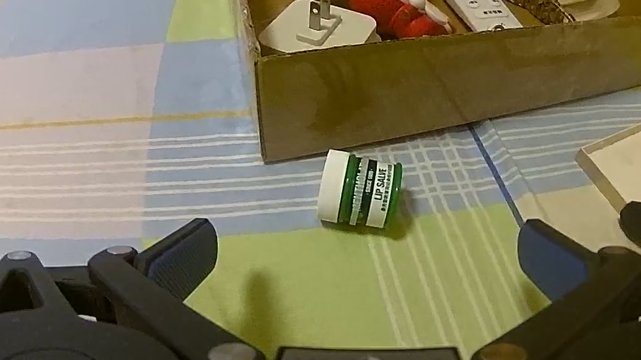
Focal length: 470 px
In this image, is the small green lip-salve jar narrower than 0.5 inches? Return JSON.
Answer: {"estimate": false}
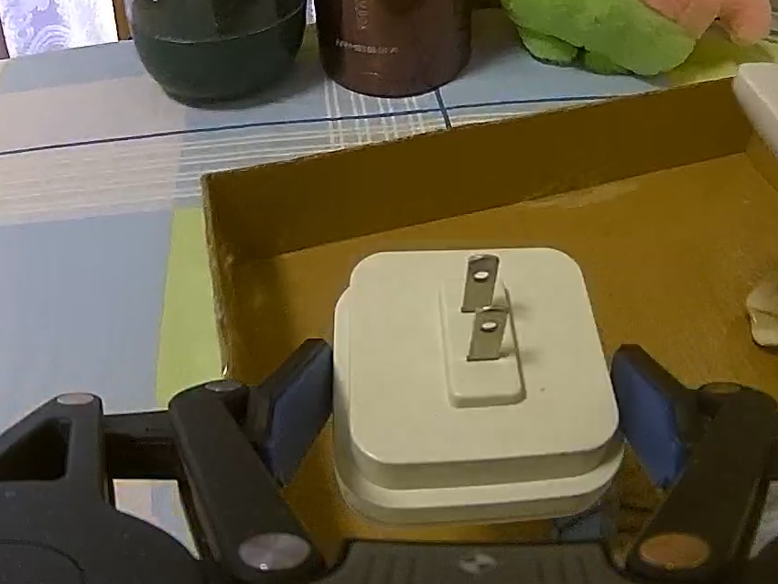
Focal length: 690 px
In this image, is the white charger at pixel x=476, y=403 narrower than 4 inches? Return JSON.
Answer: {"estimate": true}
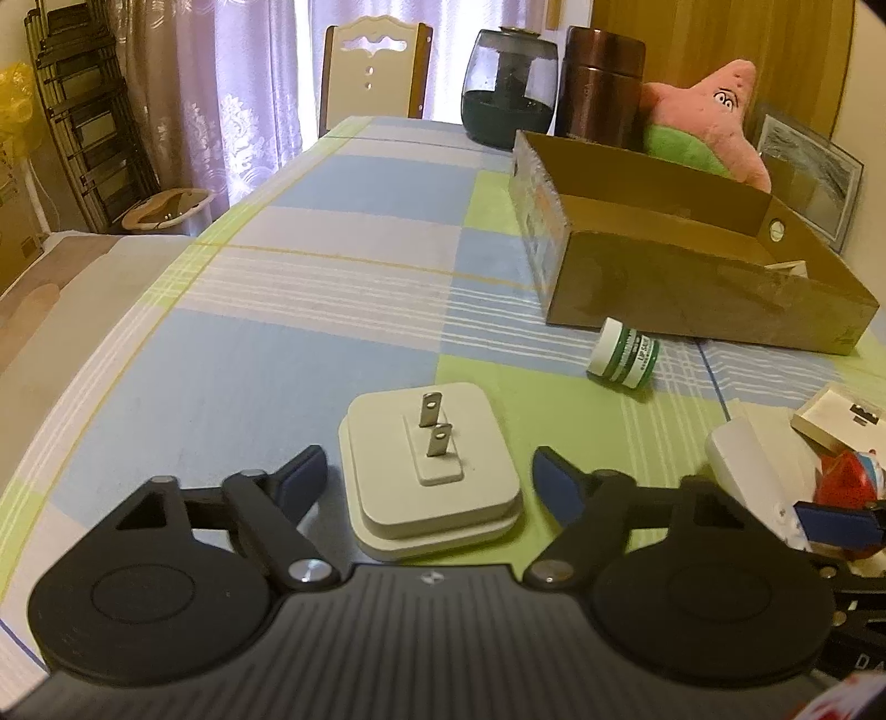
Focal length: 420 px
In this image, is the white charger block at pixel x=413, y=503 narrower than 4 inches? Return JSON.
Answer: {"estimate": true}
